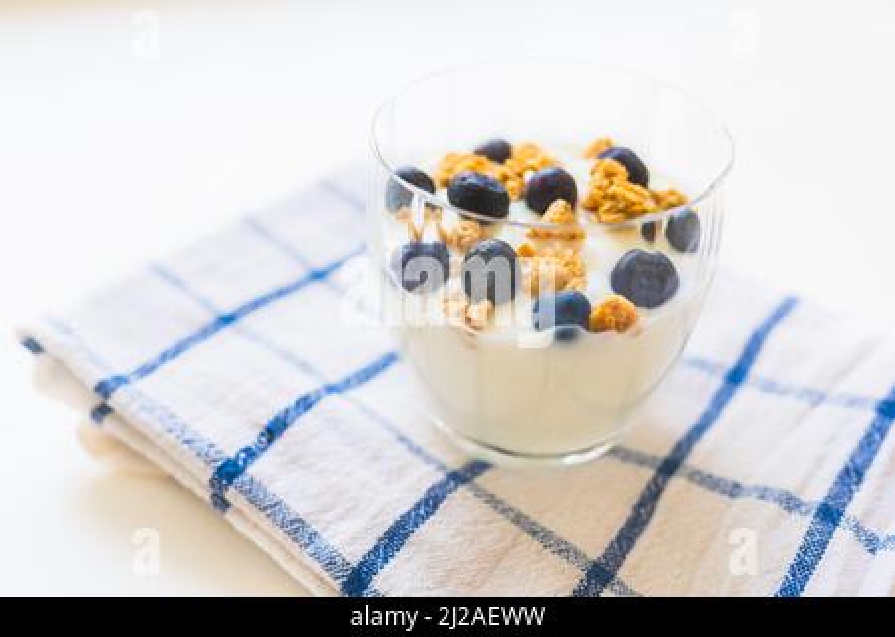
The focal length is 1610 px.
distance camera the blueberry at pixel (645, 277)
Report lengths in mm.
360

Say how far the blueberry at pixel (645, 277) is from the glass rim at pixel (545, 223). Report lengths in mm.
28

Estimate the camera's range to the glass rim at pixel (545, 223). Report lengths in mm.
348

How far does the camera sit from the surface at (120, 301) (mm)?
426

Is the clear glass cup at pixel (516, 357) out past 500 millimeters from the camera? True or false?
false

depth of the surface at (181, 263)
Report lengths in mm.
443

Give me the range from the camera to the surface at (679, 490). Report lengths in mm.
390

